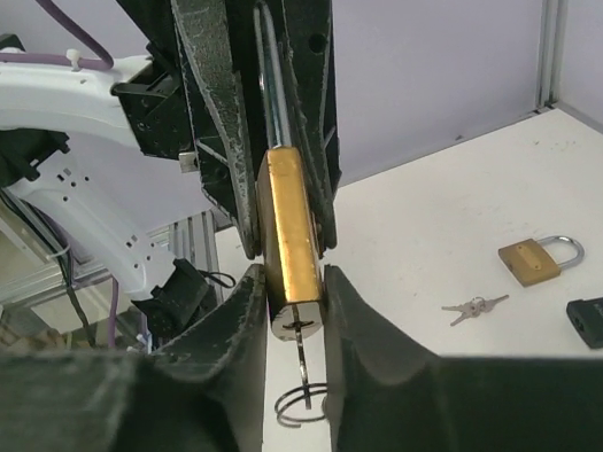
Q1. Need depth of the point at [52, 166] from the camera. A rough figure will do.
A1. 46 centimeters

Q2. Is the separation between the point at [196, 320] and the camera under 90 centimeters? Return a boolean.
A2. true

Q3. Straight-line distance, the point at [196, 320] to the point at [508, 347]? A rough figure will do.
A3. 40 centimeters

Q4. Using depth, how far is the point at [54, 240] from the point at [40, 173]? A rough figure will do.
A4. 43 centimeters

Q5. Quick one: depth of the point at [509, 18]? A rough figure will do.
A5. 80 centimeters

Q6. From where the camera is, is the point at [508, 347] the more distant one compared to the point at [40, 173]? Return a boolean.
A6. true

Q7. Seen from the camera, which is farther off, the point at [183, 320] or the point at [54, 240]?
A7. the point at [54, 240]

